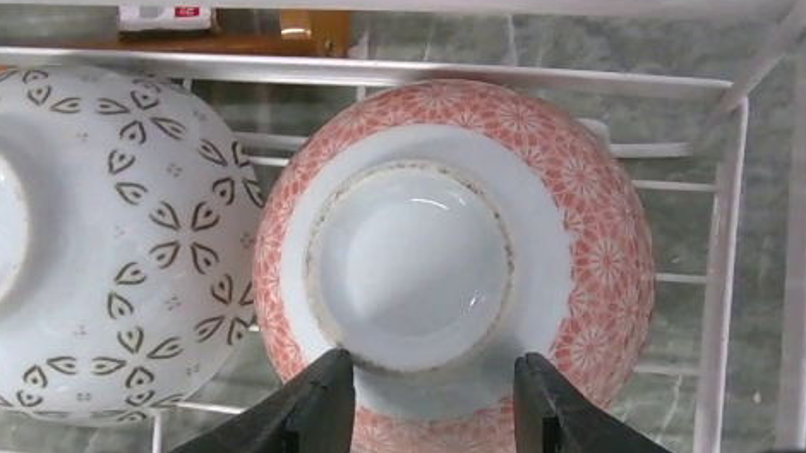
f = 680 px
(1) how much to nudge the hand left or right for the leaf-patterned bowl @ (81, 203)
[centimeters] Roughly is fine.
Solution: My estimate is 9 cm left.
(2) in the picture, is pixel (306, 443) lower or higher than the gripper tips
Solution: In the picture, pixel (306, 443) appears lower than the gripper tips.
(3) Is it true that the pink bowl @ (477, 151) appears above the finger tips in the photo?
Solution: Yes.
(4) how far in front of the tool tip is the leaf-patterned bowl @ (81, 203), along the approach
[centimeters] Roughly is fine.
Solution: The leaf-patterned bowl @ (81, 203) is 4 cm ahead.
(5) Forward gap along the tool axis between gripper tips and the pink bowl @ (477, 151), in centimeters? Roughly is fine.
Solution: Still 4 cm.
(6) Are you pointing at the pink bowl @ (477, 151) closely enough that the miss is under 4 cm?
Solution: Yes
